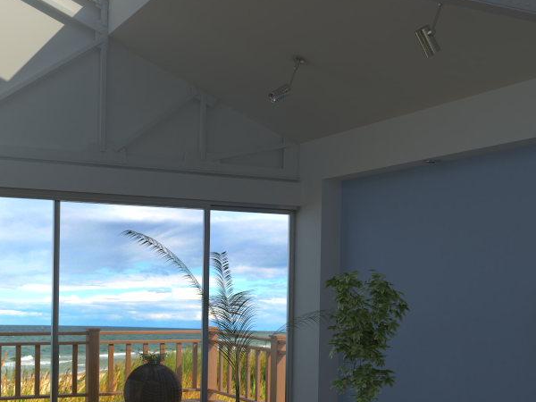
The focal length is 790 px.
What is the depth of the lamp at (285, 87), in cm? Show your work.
Opposite edges: (303, 57), (272, 102)
Actual span ≈ 38.1 cm
Apparent span = √((303 - 272)² + (102 - 57)²) = 55 px
Distance = focal length × actual span / apparent span = 790 × 38.1 / 55 = 547.3 cm
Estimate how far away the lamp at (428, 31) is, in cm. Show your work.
Opposite edges: (438, 3), (435, 53)
Actual span ≈ 26.7 cm
Apparent span = √((438 - 435)² + (53 - 3)²) = 50 px
Distance = focal length × actual span / apparent span = 790 × 26.7 / 50 = 421.9 cm
